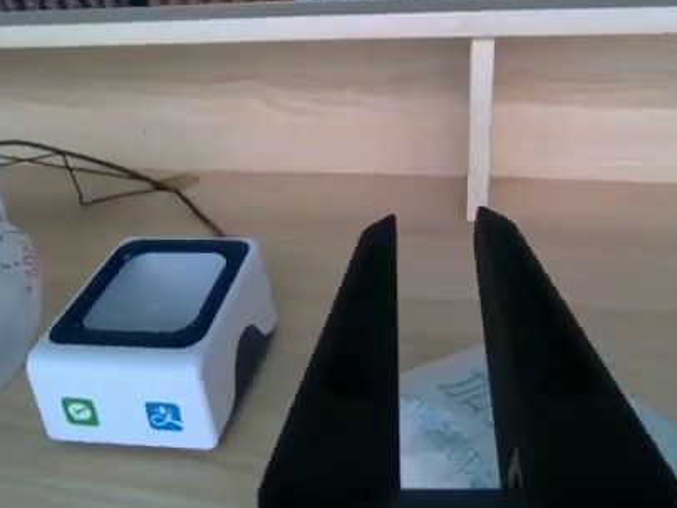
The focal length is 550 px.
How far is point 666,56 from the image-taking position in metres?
0.440

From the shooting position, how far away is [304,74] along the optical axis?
572 millimetres

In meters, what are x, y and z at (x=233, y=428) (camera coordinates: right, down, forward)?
(-0.056, 0.097, 0.313)

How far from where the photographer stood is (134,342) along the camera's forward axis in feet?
0.962

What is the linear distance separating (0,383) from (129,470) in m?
0.123

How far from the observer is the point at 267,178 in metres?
0.625

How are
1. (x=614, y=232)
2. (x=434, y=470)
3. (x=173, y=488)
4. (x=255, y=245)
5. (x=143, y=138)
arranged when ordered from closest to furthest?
(x=434, y=470), (x=173, y=488), (x=255, y=245), (x=614, y=232), (x=143, y=138)

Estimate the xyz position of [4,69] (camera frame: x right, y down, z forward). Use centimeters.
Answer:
(-37.4, -20.8, 67.4)

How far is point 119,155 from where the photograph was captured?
68.9 cm

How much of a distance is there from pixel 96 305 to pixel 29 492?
97 millimetres

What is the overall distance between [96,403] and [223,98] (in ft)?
1.305

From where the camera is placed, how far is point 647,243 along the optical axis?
415 mm

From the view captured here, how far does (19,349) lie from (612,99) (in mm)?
498

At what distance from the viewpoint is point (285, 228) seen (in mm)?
517

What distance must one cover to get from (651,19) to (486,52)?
118 mm

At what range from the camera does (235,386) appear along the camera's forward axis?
0.319m

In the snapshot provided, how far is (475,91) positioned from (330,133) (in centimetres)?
20.5

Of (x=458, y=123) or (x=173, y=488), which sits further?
(x=458, y=123)

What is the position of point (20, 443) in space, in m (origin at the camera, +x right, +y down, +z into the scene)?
(-0.173, 0.105, 0.326)

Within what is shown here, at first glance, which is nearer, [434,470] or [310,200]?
[434,470]

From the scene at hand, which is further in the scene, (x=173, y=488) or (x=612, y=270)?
(x=612, y=270)

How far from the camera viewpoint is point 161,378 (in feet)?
0.919

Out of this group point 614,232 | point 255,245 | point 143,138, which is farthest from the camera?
point 143,138
